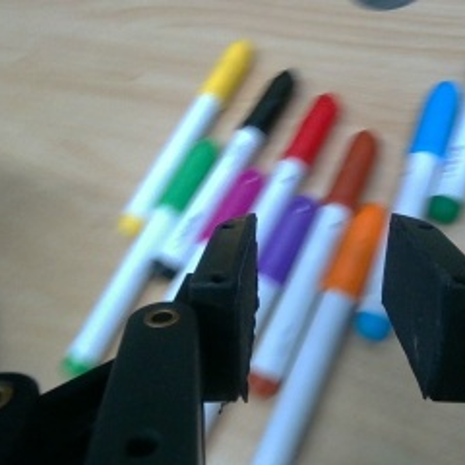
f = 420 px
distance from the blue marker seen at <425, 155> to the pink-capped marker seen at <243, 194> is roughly 9 centimetres
